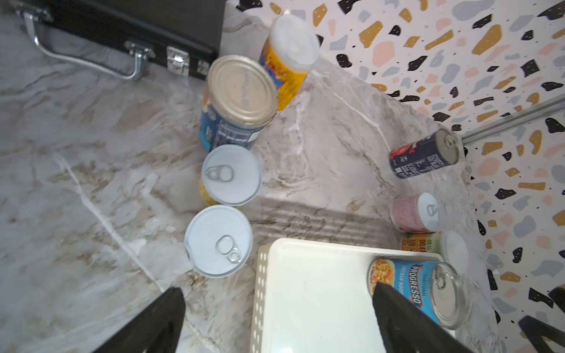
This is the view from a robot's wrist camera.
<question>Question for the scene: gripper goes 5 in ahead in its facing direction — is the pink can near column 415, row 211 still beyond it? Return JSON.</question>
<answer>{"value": true}</answer>
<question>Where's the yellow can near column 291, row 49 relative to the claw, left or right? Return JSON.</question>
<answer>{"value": "right"}</answer>
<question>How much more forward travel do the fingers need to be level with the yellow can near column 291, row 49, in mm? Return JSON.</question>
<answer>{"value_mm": 201}</answer>
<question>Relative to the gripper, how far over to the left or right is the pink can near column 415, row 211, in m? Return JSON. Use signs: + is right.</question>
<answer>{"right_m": 0.271}</answer>
